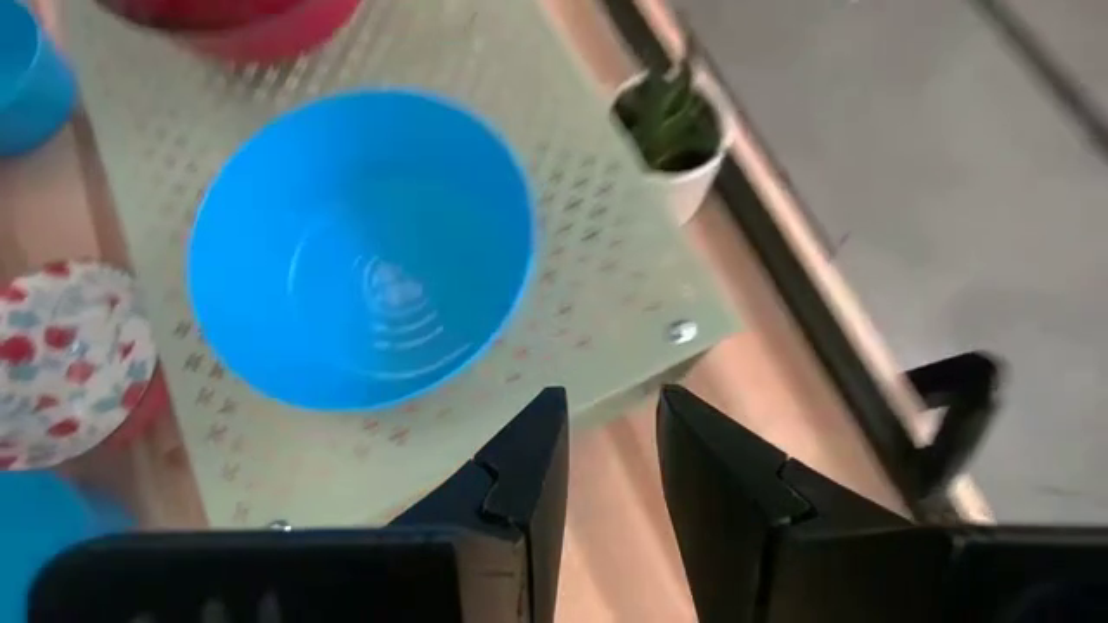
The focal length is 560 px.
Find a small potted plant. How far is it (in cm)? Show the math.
Pixel: (667, 113)
Edge pixels: (647, 74), (706, 191)
Apparent span = √((706 - 647)² + (191 - 74)²) = 131 px
Real span ≈ 7.6 cm
Distance from the camera = focal length × real span / apparent span = 560 × 7.6 / 131 = 32.5 cm
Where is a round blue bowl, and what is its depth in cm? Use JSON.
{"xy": [37, 77], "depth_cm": 38.7}
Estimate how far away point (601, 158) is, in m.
0.250
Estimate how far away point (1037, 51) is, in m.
1.402
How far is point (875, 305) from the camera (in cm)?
122.8
